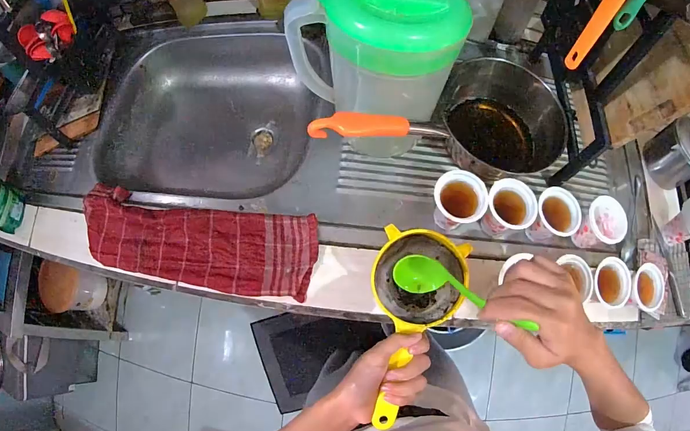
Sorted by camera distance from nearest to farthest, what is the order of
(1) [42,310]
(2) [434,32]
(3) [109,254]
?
(2) [434,32] → (3) [109,254] → (1) [42,310]

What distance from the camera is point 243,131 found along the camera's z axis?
709 mm

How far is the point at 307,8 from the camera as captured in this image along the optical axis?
326mm

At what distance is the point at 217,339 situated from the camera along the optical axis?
1.30 meters

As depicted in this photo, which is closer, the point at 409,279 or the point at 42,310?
the point at 409,279

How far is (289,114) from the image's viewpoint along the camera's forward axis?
2.347 ft

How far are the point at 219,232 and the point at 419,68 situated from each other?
1.149 feet

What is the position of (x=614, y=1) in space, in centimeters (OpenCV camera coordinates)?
(25.9, -21.2, 22.4)

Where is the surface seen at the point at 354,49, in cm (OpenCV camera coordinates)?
(0.9, -18.5, 36.6)

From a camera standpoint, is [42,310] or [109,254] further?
[42,310]

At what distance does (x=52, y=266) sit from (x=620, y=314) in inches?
68.33

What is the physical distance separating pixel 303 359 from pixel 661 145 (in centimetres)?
130.9

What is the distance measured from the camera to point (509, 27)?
549 millimetres

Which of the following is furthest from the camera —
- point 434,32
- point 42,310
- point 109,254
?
point 42,310

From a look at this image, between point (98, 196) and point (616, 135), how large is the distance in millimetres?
814

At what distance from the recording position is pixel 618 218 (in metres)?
0.41

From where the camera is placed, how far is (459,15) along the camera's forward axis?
31.5cm

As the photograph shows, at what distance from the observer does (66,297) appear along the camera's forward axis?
1.01m

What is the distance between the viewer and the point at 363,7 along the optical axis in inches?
12.09

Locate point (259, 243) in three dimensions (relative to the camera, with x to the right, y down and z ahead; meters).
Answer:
(-0.120, 0.039, 0.492)

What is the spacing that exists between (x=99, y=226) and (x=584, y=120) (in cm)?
79.0

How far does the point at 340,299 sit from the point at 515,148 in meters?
0.37
